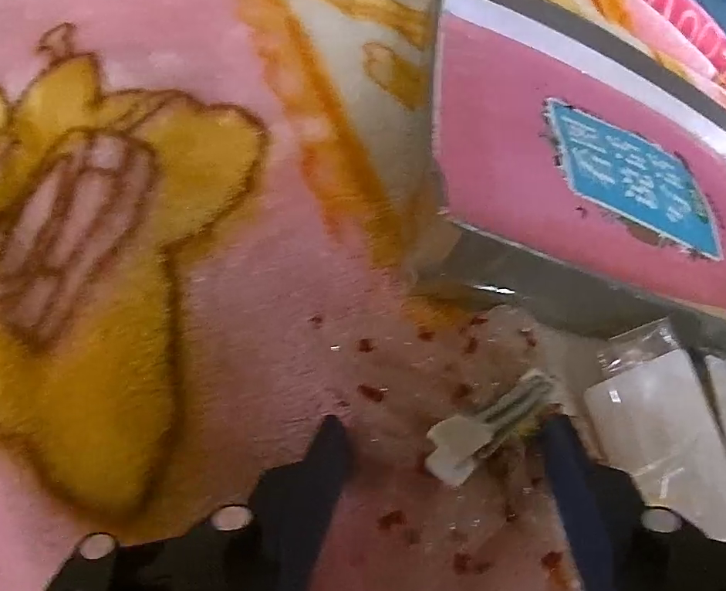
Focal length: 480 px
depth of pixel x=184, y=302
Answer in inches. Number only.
5.1
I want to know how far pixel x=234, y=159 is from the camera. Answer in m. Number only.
0.166
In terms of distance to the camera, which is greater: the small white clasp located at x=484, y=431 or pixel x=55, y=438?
small white clasp located at x=484, y=431
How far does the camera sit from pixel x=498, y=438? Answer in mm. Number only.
119
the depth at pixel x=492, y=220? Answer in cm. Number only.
18.2
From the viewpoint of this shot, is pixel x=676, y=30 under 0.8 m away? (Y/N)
Y
